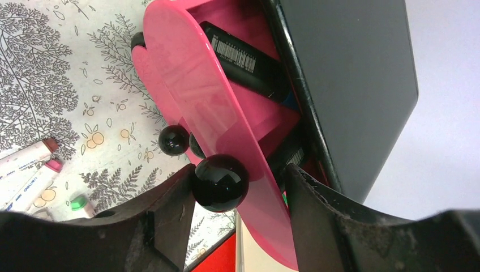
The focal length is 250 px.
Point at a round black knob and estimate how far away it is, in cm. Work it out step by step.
Position in the image: (219, 183)
Edge pixels: (219, 154), (219, 212)
Apparent size = 212 - 154 = 58 px
True size: about 3.1 cm
Depth = focal length * true size / apparent size = 250 * 3.1 / 58 = 13.4 cm
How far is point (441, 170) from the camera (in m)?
0.399
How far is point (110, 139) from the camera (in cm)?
23.4
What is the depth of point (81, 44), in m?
0.216
